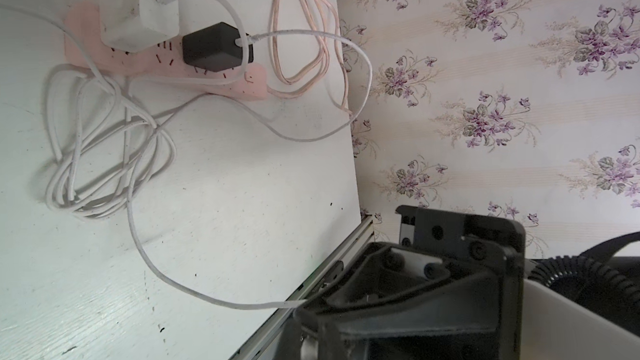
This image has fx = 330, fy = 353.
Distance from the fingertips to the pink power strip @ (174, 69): 28.4 cm.
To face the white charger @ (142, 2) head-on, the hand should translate 11.7 cm left and 7.3 cm up.
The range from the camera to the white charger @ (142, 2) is 22.6 cm.
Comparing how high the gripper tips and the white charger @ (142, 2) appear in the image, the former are lower.
